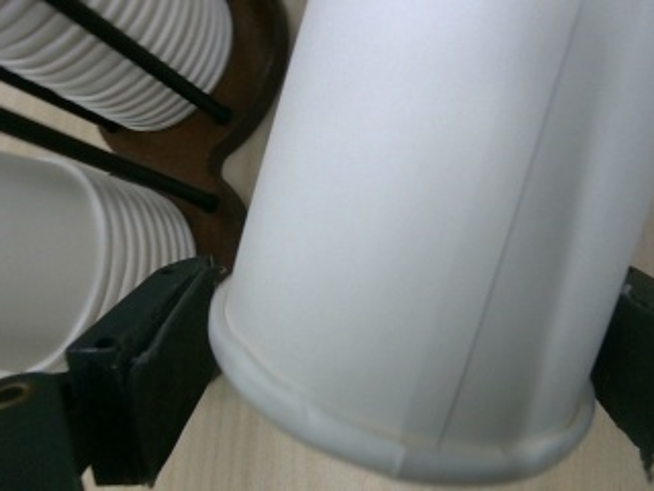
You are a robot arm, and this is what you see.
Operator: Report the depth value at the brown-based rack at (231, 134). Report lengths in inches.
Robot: I'd say 7.3 in.
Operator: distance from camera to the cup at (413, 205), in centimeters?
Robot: Depth: 5.7 cm.
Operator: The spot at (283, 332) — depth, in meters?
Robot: 0.075 m.
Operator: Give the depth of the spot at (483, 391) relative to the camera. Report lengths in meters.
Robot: It's roughly 0.061 m from the lens.
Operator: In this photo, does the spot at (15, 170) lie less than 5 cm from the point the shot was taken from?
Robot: No
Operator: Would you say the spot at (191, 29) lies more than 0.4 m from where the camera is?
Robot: No
